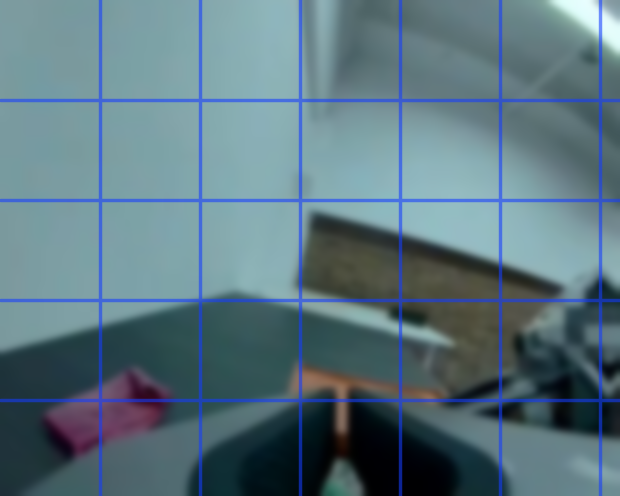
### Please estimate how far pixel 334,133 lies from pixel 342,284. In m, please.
Straight-line distance, pixel 334,133 to pixel 342,284: 1.21 m.

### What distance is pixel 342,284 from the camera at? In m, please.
The z-distance from the camera to pixel 342,284 is 1.99 m.

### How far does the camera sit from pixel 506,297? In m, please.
The z-distance from the camera to pixel 506,297 is 1.87 m.

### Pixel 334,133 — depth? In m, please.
The image puts pixel 334,133 at a depth of 1.94 m.

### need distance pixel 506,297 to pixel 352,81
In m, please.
The distance of pixel 506,297 from pixel 352,81 is about 2.37 m.

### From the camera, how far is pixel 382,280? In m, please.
From the lens, pixel 382,280 is about 1.98 m away.

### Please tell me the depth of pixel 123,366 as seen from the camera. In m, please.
The distance from the camera to pixel 123,366 comes out to 0.32 m.

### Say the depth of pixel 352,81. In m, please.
The distance from the camera to pixel 352,81 comes out to 1.96 m.

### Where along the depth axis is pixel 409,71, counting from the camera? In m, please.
Seen from the camera, pixel 409,71 lies at a depth of 1.95 m.

